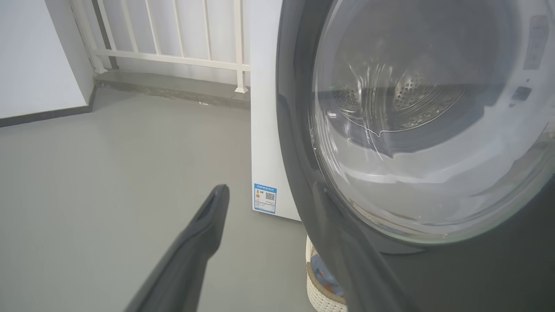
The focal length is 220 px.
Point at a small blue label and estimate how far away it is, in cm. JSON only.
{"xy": [265, 192], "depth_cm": 58.3}
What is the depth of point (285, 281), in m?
0.498
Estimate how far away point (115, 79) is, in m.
1.257
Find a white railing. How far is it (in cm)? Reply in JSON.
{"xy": [236, 66], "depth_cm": 113.4}
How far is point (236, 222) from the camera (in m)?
0.624
